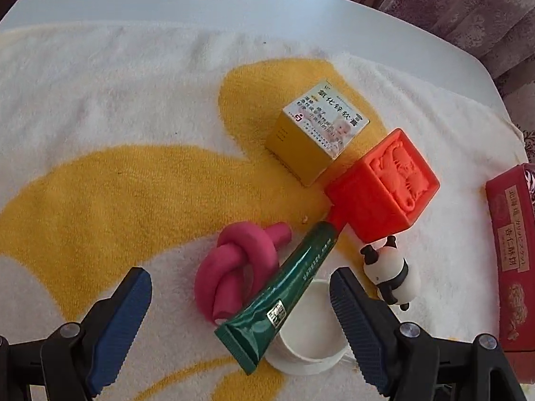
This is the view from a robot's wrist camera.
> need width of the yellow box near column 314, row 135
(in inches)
About 1.8 in.
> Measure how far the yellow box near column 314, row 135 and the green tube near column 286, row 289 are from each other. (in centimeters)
They're about 9.2 cm apart.
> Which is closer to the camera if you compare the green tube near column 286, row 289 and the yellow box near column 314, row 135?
It looks like the green tube is nearer.
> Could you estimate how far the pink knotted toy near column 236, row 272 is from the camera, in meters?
Close to 0.160 m.
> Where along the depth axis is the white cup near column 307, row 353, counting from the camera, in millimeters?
Approximately 142 mm.
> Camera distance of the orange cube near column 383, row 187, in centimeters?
That's 16.0 cm.
